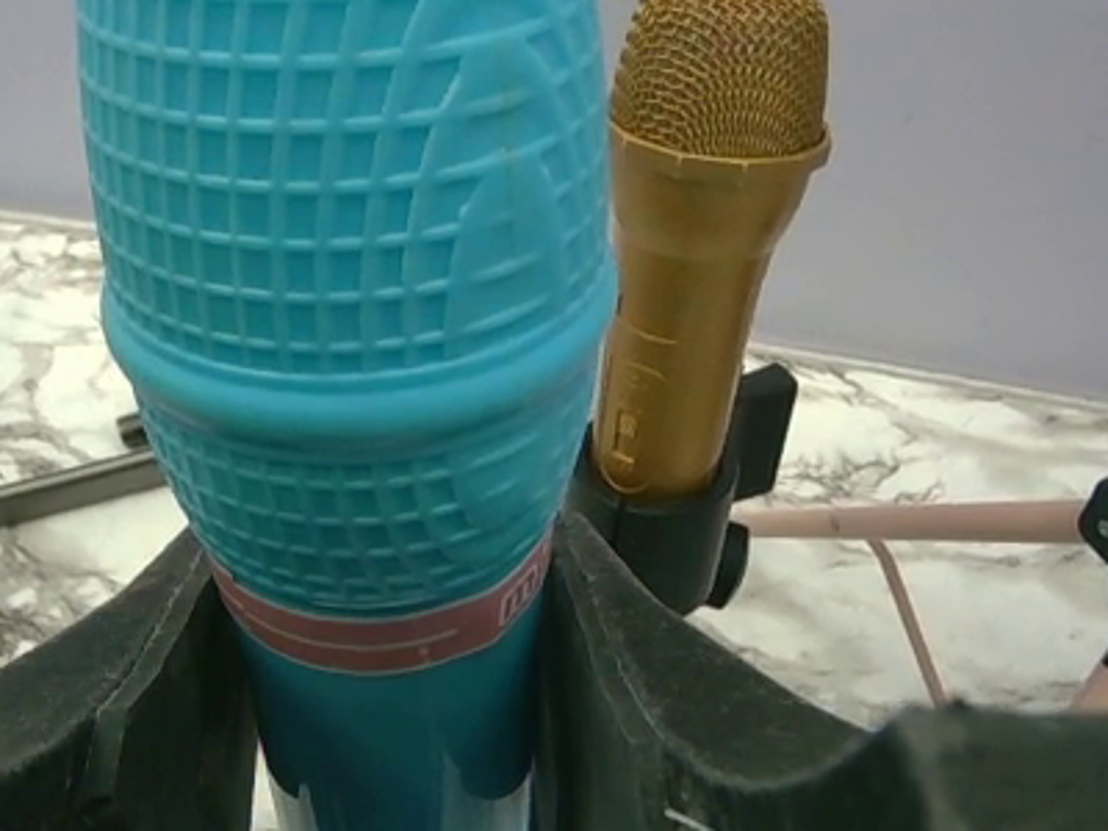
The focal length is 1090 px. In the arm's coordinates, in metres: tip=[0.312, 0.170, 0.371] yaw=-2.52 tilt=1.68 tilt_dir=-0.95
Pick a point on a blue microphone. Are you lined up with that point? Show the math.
Blue microphone: pixel (342, 48)
Where the gripper would land if it went straight down: below the image
Offset right in the image ≈ 0.005 m
Offset up in the image ≈ -0.028 m, ignoring height (the point only appears above the landing spot because of the viewpoint)
Image right, in the arm's axes = (cos(yaw), sin(yaw)) = (cos(-2.52), sin(-2.52)) = (-0.813, -0.582)
Image up, in the arm's axes = (-sin(yaw), cos(yaw)) = (0.582, -0.813)
Move = offset right * image right + offset up * image up = 0.005 * (-0.813, -0.582) + (-0.028) * (0.582, -0.813) = (-0.020, 0.020) m
Target = tip + move = (0.312, 0.170) + (-0.020, 0.020) = (0.292, 0.190) m
Length of the move = sqrt((-0.020)^2 + 0.020^2) = 0.028 m
Lined up (within 0.02 m)? 0.028 >= 0.02, so no
